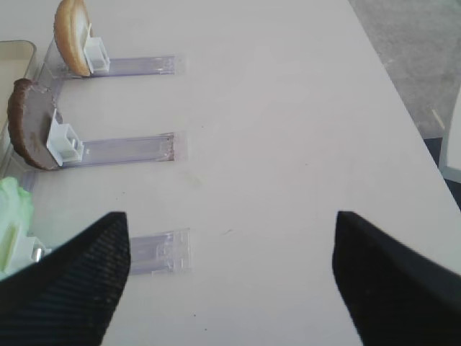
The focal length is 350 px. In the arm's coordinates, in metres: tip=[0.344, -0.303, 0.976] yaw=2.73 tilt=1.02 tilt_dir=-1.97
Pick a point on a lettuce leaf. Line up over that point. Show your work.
Lettuce leaf: pixel (14, 208)
Going straight down, the gripper lands at: (235, 342)
Error right in the picture ≈ -0.182 m
Error up in the picture ≈ 0.092 m
Picture right, in the arm's axes = (cos(yaw), sin(yaw)) = (cos(2.73), sin(2.73)) = (-0.916, 0.400)
Picture up, in the arm's axes = (-sin(yaw), cos(yaw)) = (-0.400, -0.916)
Move = error right · picture right + error up · picture up = -0.182 · (-0.916, 0.400) + 0.092 · (-0.400, -0.916) = (0.130, -0.157) m
Target = tip + move = (0.344, -0.303) + (0.130, -0.157) = (0.474, -0.460) m
Distance to move = √(0.130² + (-0.157)²) = 0.204 m
Lined up before moving (within 0.02 m)? 0.204 ≥ 0.02, so no
